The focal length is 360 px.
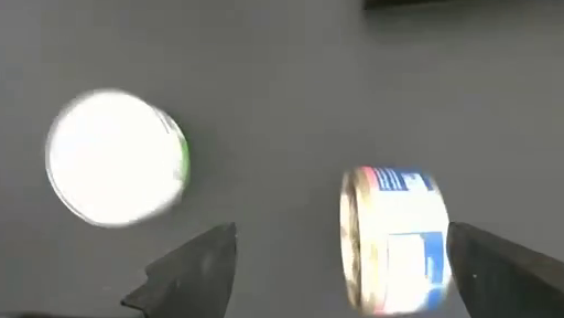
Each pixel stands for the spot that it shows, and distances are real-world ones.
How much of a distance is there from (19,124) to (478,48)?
34.8 centimetres

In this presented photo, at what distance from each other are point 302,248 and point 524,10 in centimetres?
22.5

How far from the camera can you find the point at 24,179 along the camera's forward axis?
0.948 ft

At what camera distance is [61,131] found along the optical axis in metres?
0.248

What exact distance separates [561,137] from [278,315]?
231mm

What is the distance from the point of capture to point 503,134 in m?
0.235

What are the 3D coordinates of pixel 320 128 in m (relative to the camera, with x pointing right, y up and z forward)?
(0.028, 0.021, 0.255)

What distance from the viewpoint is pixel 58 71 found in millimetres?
289

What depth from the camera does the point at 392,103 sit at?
248 mm

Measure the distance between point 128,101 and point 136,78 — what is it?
0.138 ft

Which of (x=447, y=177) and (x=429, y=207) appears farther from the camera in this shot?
(x=447, y=177)

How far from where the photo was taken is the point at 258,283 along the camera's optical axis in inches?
10.06

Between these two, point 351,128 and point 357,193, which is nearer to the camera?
point 357,193

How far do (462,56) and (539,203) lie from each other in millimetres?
113

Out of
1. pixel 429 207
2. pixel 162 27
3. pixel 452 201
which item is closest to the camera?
pixel 429 207

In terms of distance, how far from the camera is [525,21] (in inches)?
9.30

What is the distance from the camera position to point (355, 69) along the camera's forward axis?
253 mm

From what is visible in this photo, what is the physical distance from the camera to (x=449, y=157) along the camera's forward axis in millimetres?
240

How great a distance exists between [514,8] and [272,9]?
16.9cm

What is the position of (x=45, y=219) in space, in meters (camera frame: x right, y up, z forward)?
(-0.182, -0.047, 0.284)

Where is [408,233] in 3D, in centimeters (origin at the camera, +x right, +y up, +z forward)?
(6.1, -3.6, 16.7)

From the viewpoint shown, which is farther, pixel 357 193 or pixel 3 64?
pixel 3 64

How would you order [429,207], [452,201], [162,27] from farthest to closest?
[162,27] > [452,201] > [429,207]
